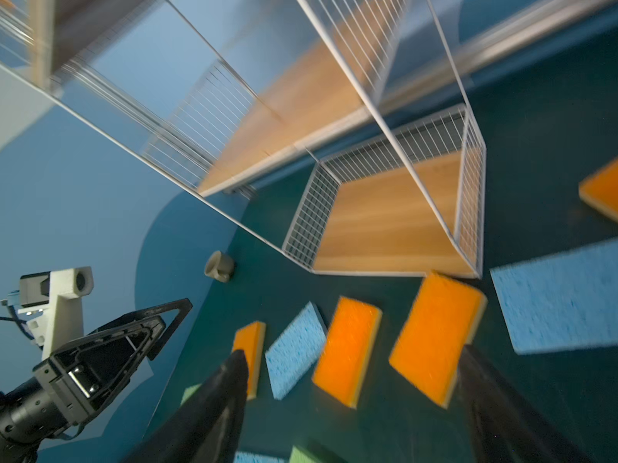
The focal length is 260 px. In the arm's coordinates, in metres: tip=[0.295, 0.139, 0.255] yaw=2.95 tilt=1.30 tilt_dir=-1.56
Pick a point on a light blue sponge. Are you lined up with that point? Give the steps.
Light blue sponge: pixel (591, 296)
Where the gripper would land, going straight down: (504, 429)
Error right in the image ~ 0.109 m
Error up in the image ~ 0.078 m
Image right, in the arm's axes = (cos(yaw), sin(yaw)) = (cos(2.95), sin(2.95)) = (-0.982, 0.190)
Image up, in the arm's axes = (-sin(yaw), cos(yaw)) = (-0.190, -0.982)
Move = error right * image right + error up * image up = 0.109 * (-0.982, 0.190) + 0.078 * (-0.190, -0.982) = (-0.122, -0.056) m
Goal = tip + move = (0.295, 0.139) + (-0.122, -0.056) = (0.173, 0.083) m
Length of the move = sqrt((-0.122)**2 + (-0.056)**2) = 0.134 m
Lined up (within 0.02 m)? 0.134 >= 0.02, so no
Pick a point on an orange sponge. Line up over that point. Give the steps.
Orange sponge: pixel (442, 323)
Where the gripper would land, going straight down: (504, 429)
Error right in the image ~ -0.026 m
Error up in the image ~ 0.090 m
Image right, in the arm's axes = (cos(yaw), sin(yaw)) = (cos(2.95), sin(2.95)) = (-0.982, 0.190)
Image up, in the arm's axes = (-sin(yaw), cos(yaw)) = (-0.190, -0.982)
Move = error right * image right + error up * image up = -0.026 * (-0.982, 0.190) + 0.090 * (-0.190, -0.982) = (0.008, -0.093) m
Goal = tip + move = (0.295, 0.139) + (0.008, -0.093) = (0.303, 0.046) m
Length of the move = sqrt(0.008**2 + (-0.093)**2) = 0.093 m
Already lined up (within 0.02 m)? 0.093 >= 0.02, so no
